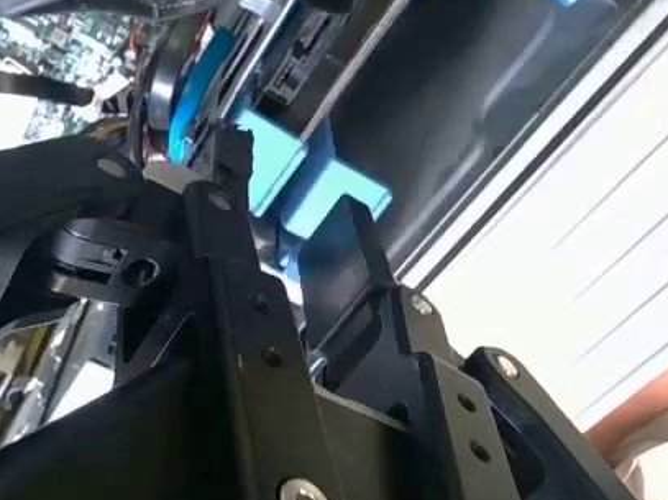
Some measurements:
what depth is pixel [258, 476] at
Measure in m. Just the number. 0.065
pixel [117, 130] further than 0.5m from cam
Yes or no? no
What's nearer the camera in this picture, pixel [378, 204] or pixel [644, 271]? pixel [378, 204]
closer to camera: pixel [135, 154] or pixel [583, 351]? pixel [135, 154]
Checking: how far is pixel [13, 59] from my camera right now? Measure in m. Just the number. 0.282
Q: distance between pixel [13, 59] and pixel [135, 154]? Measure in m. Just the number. 0.102
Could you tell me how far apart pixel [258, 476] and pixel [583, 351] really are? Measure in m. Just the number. 0.420
